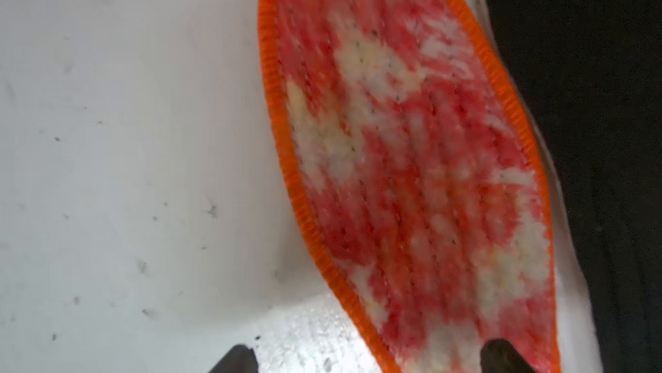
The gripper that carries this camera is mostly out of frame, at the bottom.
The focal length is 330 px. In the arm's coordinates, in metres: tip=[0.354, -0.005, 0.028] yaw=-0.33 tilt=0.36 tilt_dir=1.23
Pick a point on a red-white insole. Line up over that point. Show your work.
Red-white insole: at (411, 175)
Spot straight below the gripper: (366, 347)
Offset right in the image ≈ 0.014 m
Offset up in the image ≈ 0.051 m
Image right, in the arm's axes = (cos(yaw), sin(yaw)) = (cos(-0.33), sin(-0.33)) = (0.946, -0.324)
Image up, in the arm's axes = (-sin(yaw), cos(yaw)) = (0.324, 0.946)
Move = offset right × image right + offset up × image up = 0.014 × (0.946, -0.324) + 0.051 × (0.324, 0.946) = (0.030, 0.044) m
Goal = tip + move = (0.354, -0.005) + (0.030, 0.044) = (0.384, 0.039) m
Length of the move = √(0.030² + 0.044²) = 0.053 m
Lined up before moving (within 0.02 m)? 0.053 ≥ 0.02, so no
